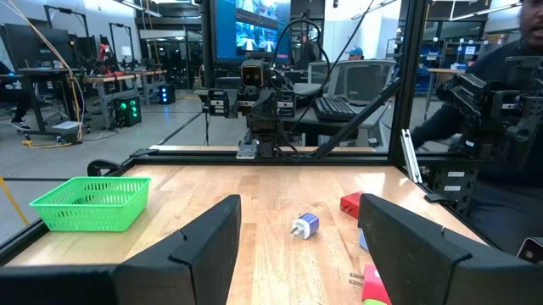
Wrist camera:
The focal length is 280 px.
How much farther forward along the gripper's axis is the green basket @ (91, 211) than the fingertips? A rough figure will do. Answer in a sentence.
Only counting the approach direction, the green basket @ (91, 211) is forward of the fingertip plane by 28 cm.

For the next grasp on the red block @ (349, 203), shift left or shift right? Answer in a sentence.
To reach the red block @ (349, 203), the hand has to go right.

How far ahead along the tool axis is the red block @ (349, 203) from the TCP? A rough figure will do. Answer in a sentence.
Depth-wise, along the approach, the red block @ (349, 203) lies in front of the fingers by 36 cm.

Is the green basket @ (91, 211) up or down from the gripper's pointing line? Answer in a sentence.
In the tool frame, pointing straight at the green basket @ (91, 211) requires the gripper to move down.

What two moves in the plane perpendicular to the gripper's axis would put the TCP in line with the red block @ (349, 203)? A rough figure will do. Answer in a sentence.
In the tool frame, pointing the fingers straight at the red block @ (349, 203) calls for a shift of 13 cm right and 21 cm down.

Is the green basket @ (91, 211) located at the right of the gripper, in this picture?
no

